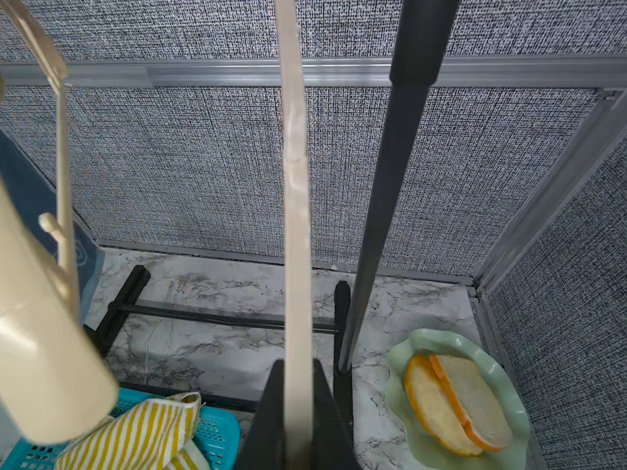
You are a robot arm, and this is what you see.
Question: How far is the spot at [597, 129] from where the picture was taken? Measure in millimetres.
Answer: In this image, the depth of the spot at [597, 129] is roughly 391 mm.

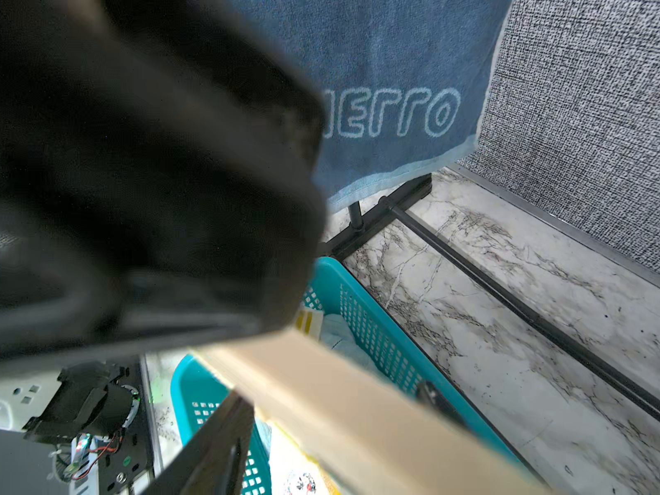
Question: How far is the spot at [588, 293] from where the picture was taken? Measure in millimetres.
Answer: In this image, the depth of the spot at [588, 293] is roughly 408 mm.

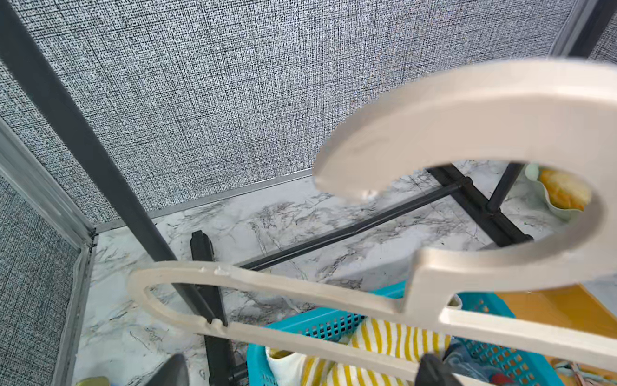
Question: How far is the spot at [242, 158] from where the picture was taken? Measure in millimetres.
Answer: In this image, the depth of the spot at [242, 158] is roughly 702 mm.

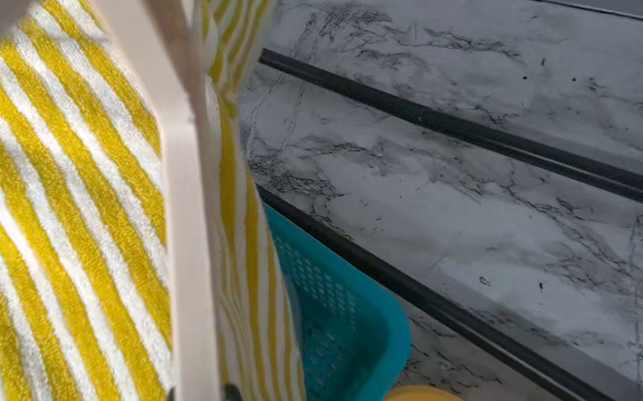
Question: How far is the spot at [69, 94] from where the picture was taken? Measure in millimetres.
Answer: In this image, the depth of the spot at [69, 94] is roughly 137 mm.

